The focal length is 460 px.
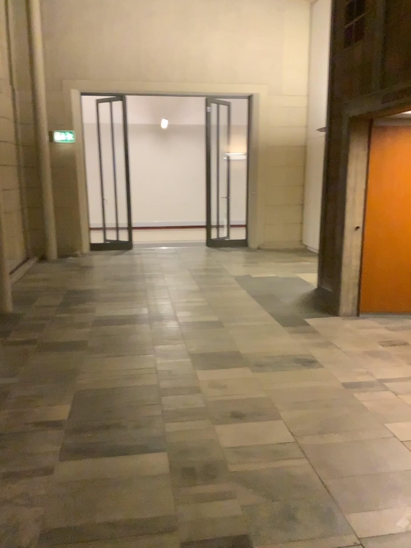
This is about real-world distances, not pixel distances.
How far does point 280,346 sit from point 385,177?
2.07 meters

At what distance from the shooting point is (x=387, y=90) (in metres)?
4.05

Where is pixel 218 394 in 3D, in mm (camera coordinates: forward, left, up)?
(3262, -98, -899)

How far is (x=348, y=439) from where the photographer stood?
2697 mm

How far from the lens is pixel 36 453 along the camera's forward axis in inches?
99.9

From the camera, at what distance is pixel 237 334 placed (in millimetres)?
4508

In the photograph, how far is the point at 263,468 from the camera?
2416 millimetres

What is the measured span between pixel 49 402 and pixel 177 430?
96 cm

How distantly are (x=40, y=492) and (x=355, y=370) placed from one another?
8.13 ft

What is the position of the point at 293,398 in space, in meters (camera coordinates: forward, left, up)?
(3.20, -0.62, -0.91)

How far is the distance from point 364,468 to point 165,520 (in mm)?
1089

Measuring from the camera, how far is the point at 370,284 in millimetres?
4938

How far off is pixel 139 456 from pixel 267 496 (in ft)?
2.43

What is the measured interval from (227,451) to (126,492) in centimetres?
61

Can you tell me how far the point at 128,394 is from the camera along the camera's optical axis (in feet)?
10.6

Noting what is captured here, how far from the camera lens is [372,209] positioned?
479cm

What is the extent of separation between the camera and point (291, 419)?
2.91 m

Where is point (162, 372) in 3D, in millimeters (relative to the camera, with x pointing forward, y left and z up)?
(3605, 331, -824)
